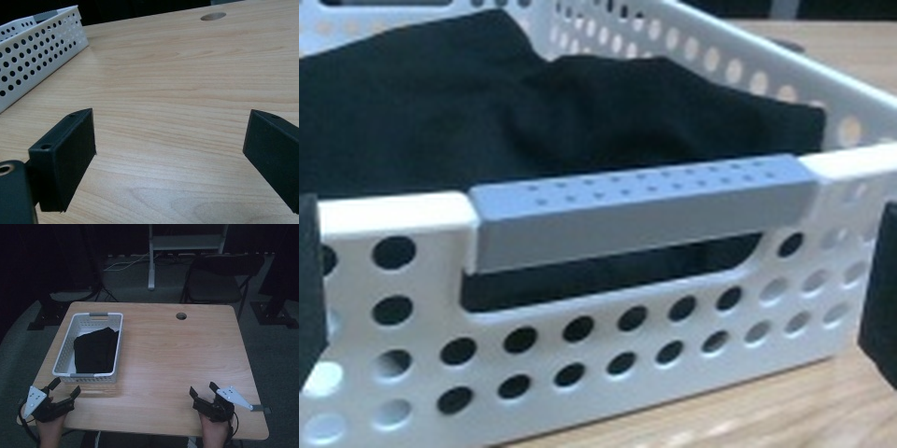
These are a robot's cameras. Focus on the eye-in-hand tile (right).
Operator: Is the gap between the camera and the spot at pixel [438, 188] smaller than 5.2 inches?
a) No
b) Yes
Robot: a
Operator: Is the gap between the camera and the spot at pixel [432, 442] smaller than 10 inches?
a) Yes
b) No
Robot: a
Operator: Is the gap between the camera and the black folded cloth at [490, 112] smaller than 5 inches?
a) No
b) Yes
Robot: a
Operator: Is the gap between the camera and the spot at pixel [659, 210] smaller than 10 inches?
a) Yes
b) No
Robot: a
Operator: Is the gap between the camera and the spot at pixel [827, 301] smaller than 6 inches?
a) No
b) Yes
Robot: a
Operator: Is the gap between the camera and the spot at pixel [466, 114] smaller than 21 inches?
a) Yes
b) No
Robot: a
